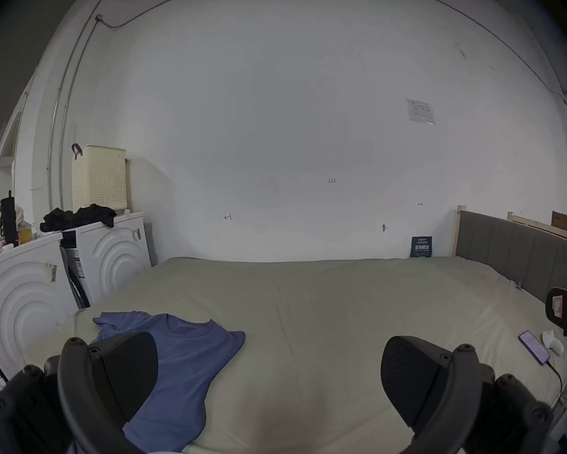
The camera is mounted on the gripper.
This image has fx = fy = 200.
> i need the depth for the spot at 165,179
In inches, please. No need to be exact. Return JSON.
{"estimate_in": 48}
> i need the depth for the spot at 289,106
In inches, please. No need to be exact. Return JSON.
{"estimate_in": 43}
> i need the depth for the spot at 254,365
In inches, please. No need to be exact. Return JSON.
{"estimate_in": 15}
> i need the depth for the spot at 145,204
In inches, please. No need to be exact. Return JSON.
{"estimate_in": 49}
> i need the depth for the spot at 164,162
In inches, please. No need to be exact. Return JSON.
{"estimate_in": 47}
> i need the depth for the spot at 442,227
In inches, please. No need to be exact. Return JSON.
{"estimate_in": 44}
